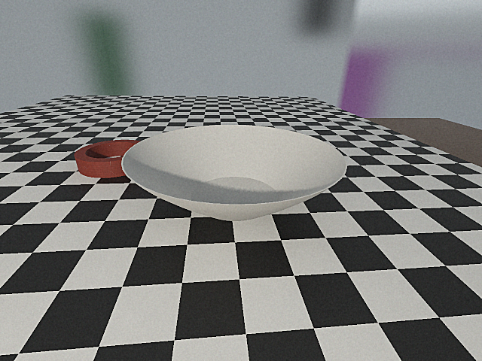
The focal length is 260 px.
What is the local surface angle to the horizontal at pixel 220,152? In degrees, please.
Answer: 41
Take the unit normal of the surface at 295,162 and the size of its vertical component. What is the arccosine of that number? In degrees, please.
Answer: 41
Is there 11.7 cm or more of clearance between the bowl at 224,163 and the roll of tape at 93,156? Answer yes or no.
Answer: No.
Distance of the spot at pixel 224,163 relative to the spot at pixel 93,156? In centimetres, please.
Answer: 21.5
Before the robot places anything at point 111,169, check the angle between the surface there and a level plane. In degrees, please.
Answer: 90
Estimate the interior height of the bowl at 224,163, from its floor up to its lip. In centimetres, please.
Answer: 5.8
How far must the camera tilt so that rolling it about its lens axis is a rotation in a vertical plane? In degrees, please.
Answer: 26
